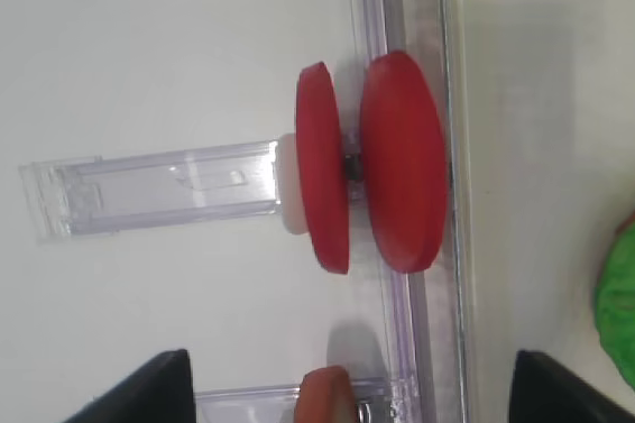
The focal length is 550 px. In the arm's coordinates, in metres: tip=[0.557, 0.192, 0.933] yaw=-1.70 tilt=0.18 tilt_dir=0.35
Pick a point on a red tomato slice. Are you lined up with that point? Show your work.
Red tomato slice: at (324, 185)
Where the gripper would land: (371, 235)
Error right in the picture ≈ -0.013 m
Error up in the picture ≈ 0.034 m
Picture right, in the arm's axes = (cos(yaw), sin(yaw)) = (cos(-1.70), sin(-1.70)) = (-0.129, -0.992)
Picture up, in the arm's axes = (-sin(yaw), cos(yaw)) = (0.992, -0.129)
Move = error right · picture right + error up · picture up = -0.013 · (-0.129, -0.992) + 0.034 · (0.992, -0.129) = (0.035, 0.009) m
New position = tip + move = (0.557, 0.192) + (0.035, 0.009) = (0.592, 0.201) m
Length of the move = √(0.035² + 0.009²) = 0.036 m
Lined up (within 0.02 m)? 0.036 ≥ 0.02, so no
